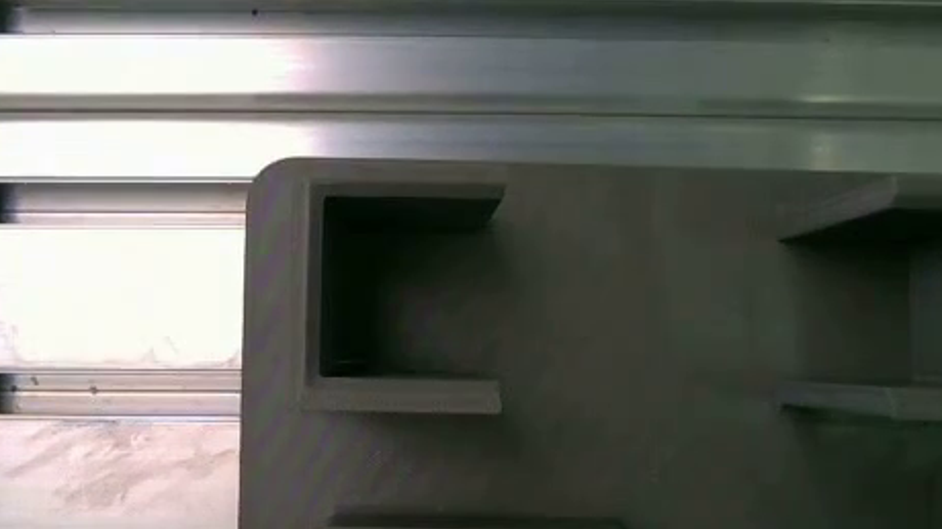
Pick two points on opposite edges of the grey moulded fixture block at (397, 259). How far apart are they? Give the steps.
True span: about 3.9 cm
Edge pixels: (397, 167), (397, 413)
Span in the image = 413 - 167 = 246 px
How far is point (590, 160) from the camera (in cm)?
17.1
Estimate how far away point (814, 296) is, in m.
0.16
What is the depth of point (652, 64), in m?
0.17
